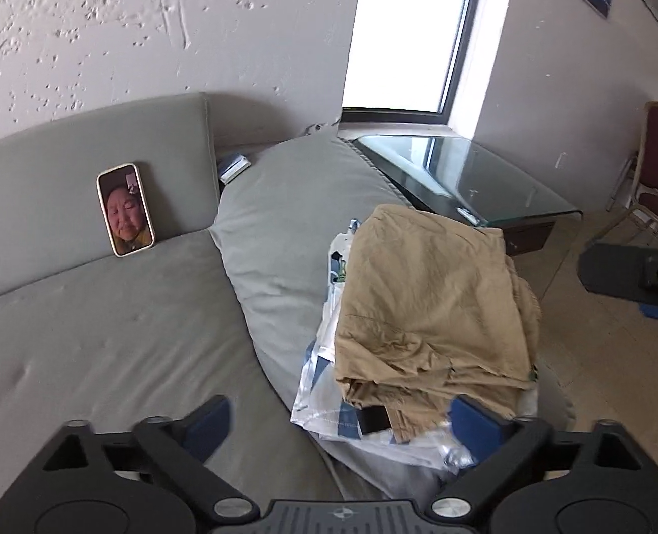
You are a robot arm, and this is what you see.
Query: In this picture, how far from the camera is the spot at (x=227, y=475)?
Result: 0.329m
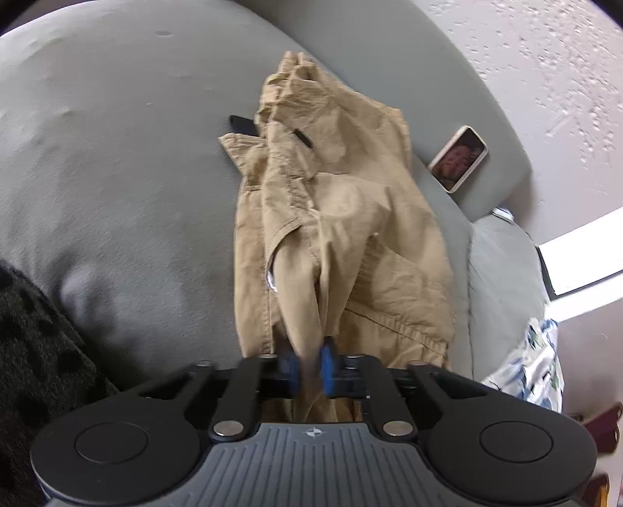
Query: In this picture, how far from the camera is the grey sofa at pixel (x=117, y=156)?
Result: 0.155m
